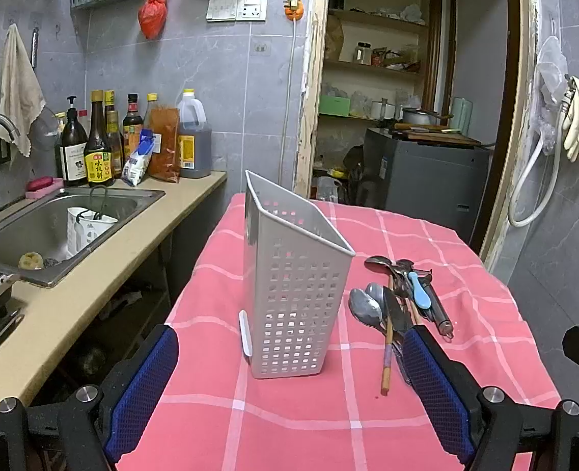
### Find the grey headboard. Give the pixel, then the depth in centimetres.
no grey headboard in view

